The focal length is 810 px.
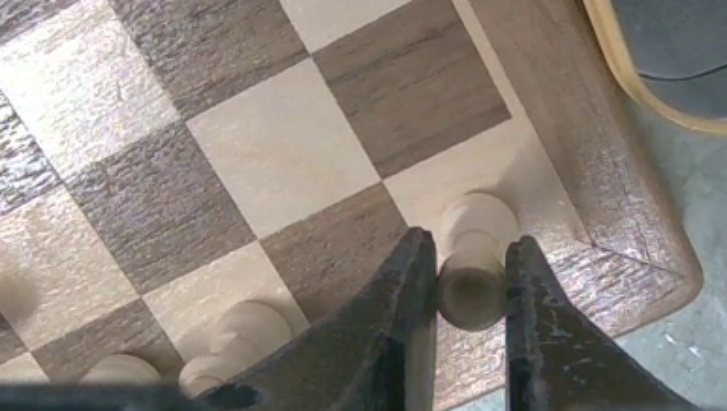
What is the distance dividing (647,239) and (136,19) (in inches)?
4.52

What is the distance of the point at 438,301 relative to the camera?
0.139 metres

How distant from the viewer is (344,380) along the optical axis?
0.084 metres

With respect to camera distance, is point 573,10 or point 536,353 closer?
point 536,353

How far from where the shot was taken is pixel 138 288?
19.2cm

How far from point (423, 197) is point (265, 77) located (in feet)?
0.134

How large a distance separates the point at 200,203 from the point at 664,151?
4.17 inches

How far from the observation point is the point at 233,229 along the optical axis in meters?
0.183

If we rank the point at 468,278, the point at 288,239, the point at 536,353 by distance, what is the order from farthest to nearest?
the point at 288,239 > the point at 468,278 > the point at 536,353

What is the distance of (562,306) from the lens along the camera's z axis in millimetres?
103

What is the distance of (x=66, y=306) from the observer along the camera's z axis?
19.7 centimetres

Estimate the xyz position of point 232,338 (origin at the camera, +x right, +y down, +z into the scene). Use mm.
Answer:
(-27, 28, 181)

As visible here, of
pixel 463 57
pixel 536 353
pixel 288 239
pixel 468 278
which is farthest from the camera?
pixel 288 239

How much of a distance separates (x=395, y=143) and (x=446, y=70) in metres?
0.019

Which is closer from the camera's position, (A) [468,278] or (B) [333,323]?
(B) [333,323]

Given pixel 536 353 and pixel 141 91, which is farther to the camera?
pixel 141 91

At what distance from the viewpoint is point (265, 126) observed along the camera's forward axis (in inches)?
6.85

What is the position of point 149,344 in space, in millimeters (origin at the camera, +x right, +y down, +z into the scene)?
(-47, 31, 196)

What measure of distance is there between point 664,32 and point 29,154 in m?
0.140

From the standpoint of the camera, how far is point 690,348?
0.199 m

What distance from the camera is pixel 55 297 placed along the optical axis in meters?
0.196

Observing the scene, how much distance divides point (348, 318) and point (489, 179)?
7.3 centimetres

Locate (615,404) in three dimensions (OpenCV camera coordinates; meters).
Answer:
(0.023, 0.018, 0.073)
